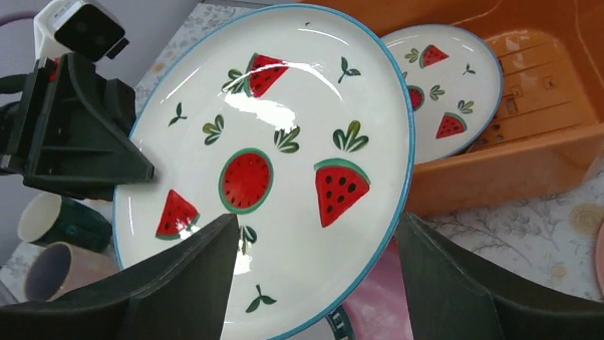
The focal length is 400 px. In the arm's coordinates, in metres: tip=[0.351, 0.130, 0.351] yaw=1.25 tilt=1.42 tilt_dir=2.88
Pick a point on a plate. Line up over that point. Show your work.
Plate: pixel (279, 126)
Going straight down, the gripper lands at: (355, 260)
Error right in the picture ≈ -0.042 m
Error up in the picture ≈ 0.086 m
Picture right, in the arm's axes = (cos(yaw), sin(yaw)) = (cos(1.25), sin(1.25)) = (0.315, 0.949)
Picture up, in the arm's axes = (-sin(yaw), cos(yaw)) = (-0.949, 0.315)
Move = error right * picture right + error up * picture up = -0.042 * (0.315, 0.949) + 0.086 * (-0.949, 0.315) = (-0.095, -0.013) m
New position = tip + move = (0.351, 0.130) + (-0.095, -0.013) = (0.256, 0.117) m
Length of the move = sqrt((-0.095)^2 + (-0.013)^2) = 0.096 m
Lined up before moving (within 0.02 m)? 0.096 >= 0.02, so no
